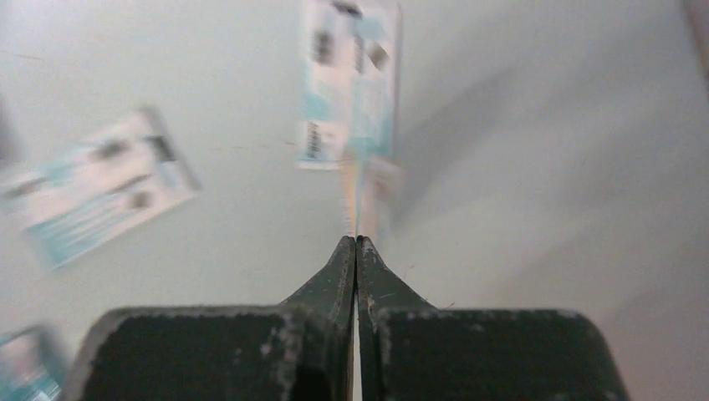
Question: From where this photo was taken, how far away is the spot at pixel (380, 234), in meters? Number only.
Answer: 0.240

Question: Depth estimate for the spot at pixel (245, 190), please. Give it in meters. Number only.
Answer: 0.227

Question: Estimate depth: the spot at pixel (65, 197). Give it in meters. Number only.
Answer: 0.217

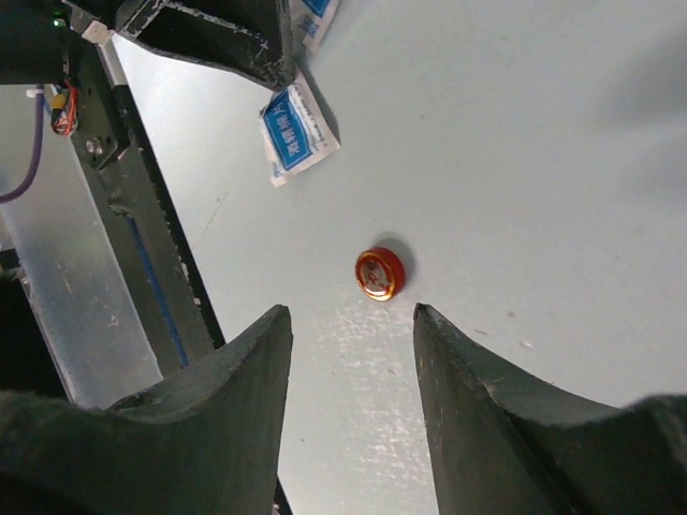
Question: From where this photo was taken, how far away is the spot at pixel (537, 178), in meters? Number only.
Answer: 0.164

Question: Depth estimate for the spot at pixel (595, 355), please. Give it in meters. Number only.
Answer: 0.168

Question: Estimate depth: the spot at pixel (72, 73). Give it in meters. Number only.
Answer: 0.365

